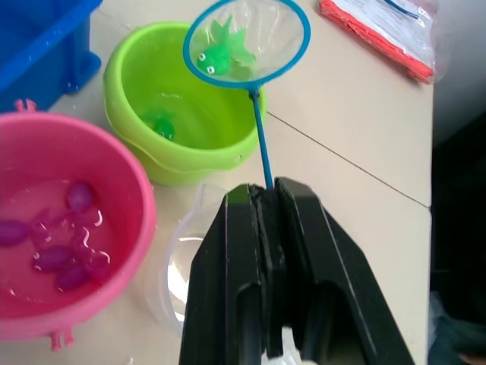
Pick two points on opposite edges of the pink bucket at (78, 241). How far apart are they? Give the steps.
Real size ≈ 10.7 cm
Opposite edges: (78, 120), (78, 324)
Apparent size = 324 - 120 = 204 px
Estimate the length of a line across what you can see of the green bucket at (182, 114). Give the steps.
Real size ≈ 11.0 cm
Opposite edges: (125, 38), (224, 169)
Apparent size = sqrt((224 - 125)^2 + (169 - 38)^2) = 164 px
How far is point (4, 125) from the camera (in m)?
0.15
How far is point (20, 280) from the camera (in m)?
0.19
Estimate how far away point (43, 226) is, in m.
0.20
